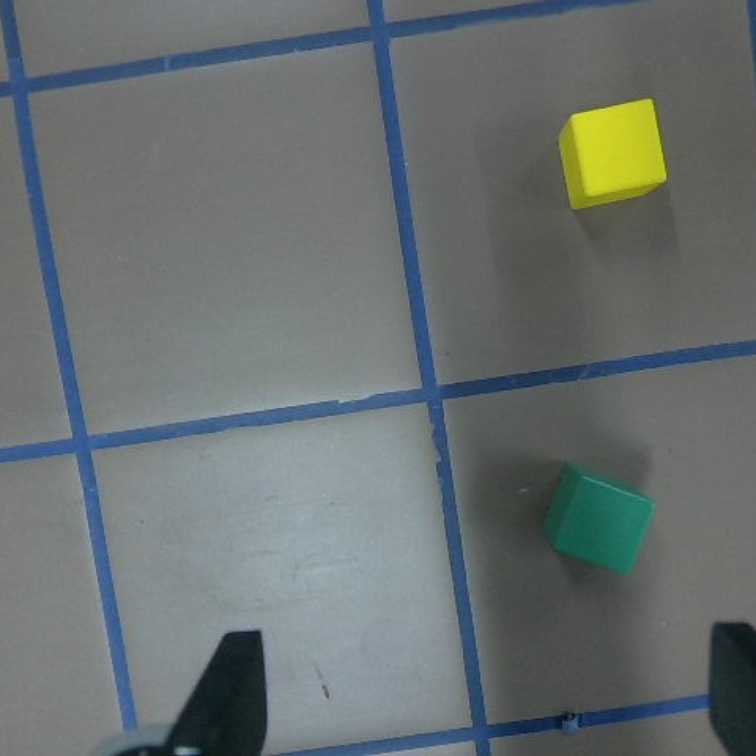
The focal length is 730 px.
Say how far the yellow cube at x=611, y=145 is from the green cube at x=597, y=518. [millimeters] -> 225
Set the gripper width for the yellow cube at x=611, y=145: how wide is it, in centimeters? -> 5.9
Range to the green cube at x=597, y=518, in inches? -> 17.5
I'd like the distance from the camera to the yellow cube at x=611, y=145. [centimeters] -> 43.2
